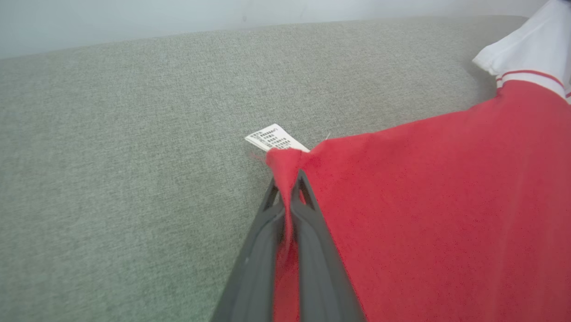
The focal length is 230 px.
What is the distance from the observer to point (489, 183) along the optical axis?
0.145 meters

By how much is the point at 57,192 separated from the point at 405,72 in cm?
29.1

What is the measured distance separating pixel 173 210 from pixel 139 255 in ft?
0.087

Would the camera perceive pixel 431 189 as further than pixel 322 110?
No

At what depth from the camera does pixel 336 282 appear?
58mm

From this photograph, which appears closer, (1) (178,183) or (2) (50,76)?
(1) (178,183)

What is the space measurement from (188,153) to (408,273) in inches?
5.59

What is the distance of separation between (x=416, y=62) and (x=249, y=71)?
0.596 feet

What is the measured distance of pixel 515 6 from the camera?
0.574m

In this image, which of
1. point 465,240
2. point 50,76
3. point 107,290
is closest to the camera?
point 107,290

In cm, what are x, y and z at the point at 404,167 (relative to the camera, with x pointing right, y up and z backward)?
(7.8, -0.5, -14.6)

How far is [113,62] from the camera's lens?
0.611 ft

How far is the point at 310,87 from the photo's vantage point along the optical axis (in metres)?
0.192

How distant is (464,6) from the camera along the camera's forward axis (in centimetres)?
51.5

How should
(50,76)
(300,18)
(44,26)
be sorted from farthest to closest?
(300,18)
(44,26)
(50,76)

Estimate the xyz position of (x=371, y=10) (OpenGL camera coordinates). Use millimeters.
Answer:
(167, 294, -439)

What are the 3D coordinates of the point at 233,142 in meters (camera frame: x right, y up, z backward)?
(-0.034, 0.013, -0.150)

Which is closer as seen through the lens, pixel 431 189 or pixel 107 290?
pixel 107 290

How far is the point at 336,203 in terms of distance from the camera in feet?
0.412

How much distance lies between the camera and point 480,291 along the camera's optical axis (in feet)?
0.357

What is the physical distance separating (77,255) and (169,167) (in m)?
0.062

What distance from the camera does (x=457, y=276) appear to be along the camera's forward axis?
0.369 feet

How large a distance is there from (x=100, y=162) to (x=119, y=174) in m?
0.016
